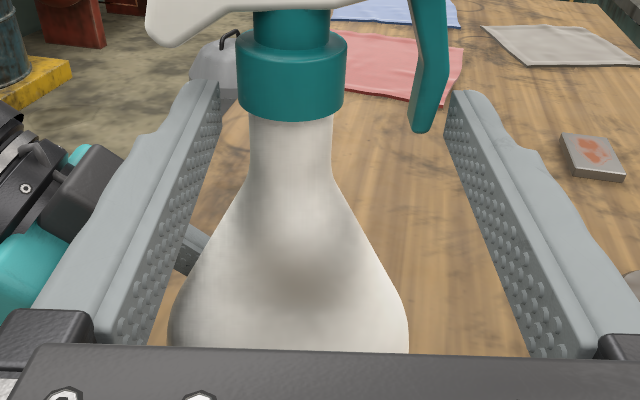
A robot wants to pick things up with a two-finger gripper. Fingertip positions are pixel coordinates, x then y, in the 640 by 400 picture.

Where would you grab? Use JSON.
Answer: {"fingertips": [[554, 154], [625, 163]]}

